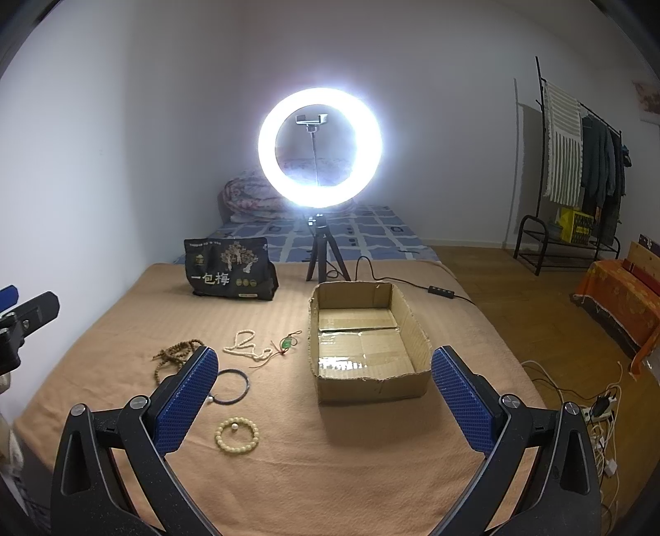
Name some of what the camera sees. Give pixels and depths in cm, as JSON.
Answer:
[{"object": "box", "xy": [371, 388], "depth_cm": 29.5}]

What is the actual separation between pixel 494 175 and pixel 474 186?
0.743 ft

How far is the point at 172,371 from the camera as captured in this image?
0.36 meters

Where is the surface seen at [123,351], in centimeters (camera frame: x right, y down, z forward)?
(-41.8, 16.0, 38.6)

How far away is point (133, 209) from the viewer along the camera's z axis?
0.62 metres

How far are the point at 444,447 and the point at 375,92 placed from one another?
1.85 m

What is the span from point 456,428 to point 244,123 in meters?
1.84

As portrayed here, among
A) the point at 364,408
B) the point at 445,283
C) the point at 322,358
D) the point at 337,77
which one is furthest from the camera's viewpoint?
the point at 337,77

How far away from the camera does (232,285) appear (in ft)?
1.90

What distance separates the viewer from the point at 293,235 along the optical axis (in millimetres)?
1081

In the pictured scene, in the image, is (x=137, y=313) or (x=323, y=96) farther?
(x=137, y=313)

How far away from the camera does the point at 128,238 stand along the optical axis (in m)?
0.61

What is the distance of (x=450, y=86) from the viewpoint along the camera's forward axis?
130.2cm

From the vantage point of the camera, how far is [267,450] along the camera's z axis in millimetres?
254

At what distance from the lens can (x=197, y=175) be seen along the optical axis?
1014 mm

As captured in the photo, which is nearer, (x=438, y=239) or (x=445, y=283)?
(x=445, y=283)

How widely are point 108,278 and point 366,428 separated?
73.9 cm

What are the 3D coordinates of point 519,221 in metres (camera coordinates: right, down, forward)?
(1.709, -0.460, 1.715)
